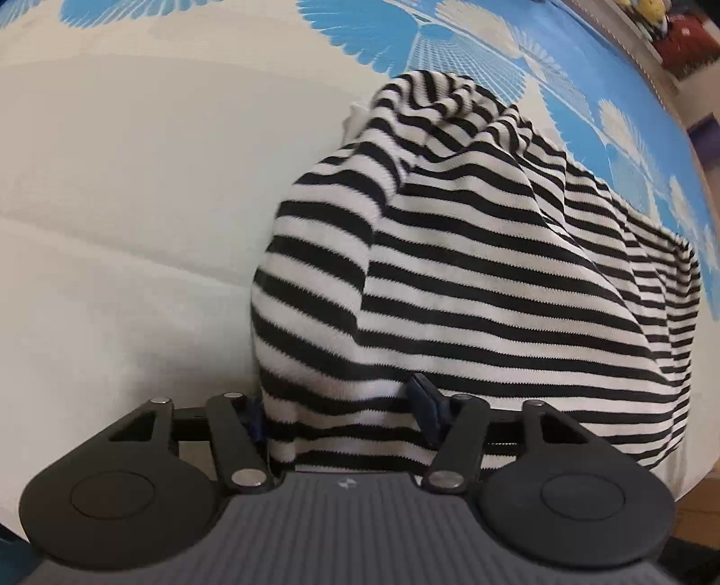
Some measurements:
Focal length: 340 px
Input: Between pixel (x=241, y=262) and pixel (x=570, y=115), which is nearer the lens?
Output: That's pixel (x=241, y=262).
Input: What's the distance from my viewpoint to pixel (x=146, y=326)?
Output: 5.8 in from the camera.
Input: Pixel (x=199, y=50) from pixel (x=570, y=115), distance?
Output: That's roughly 17.1 in.
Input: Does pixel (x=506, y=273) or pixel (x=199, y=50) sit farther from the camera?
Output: pixel (x=199, y=50)
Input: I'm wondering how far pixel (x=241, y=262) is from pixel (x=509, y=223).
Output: About 5.6 in apart.
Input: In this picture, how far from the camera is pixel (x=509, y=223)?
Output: Approximately 6.1 in.
